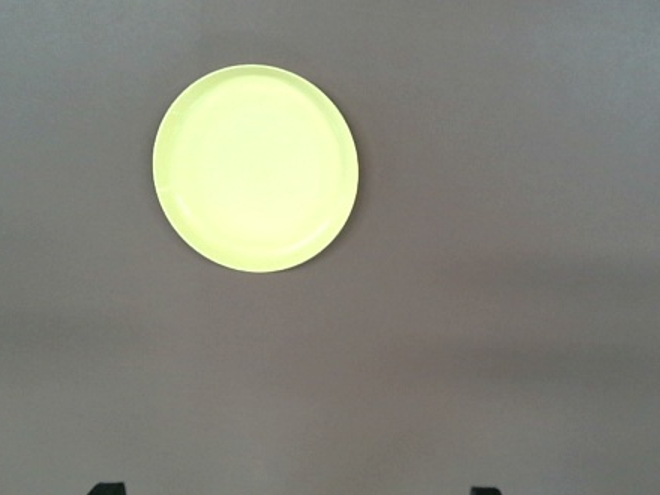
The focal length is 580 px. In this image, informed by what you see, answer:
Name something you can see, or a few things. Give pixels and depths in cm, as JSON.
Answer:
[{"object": "yellow plate", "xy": [254, 170], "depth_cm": 54.4}]

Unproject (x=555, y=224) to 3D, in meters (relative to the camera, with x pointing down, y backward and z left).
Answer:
(-0.022, -0.552, -0.216)

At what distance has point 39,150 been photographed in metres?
0.55

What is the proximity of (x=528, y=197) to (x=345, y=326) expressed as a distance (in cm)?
21.6

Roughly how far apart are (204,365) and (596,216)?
41.4 centimetres

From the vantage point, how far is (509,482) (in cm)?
62.1

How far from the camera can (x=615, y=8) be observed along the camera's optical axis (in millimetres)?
508

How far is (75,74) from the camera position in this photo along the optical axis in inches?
20.90

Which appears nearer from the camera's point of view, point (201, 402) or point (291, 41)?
point (291, 41)

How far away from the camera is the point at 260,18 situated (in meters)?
0.52

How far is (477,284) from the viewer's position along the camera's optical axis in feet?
1.86

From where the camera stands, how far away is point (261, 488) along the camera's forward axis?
629 millimetres

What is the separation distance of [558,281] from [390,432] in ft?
0.77

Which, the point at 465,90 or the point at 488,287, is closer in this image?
the point at 465,90

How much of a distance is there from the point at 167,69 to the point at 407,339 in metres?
0.34

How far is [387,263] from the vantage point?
56.5 centimetres

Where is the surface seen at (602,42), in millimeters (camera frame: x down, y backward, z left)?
(-179, -514, -239)

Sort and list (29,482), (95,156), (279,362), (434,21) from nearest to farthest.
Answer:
1. (434,21)
2. (95,156)
3. (279,362)
4. (29,482)
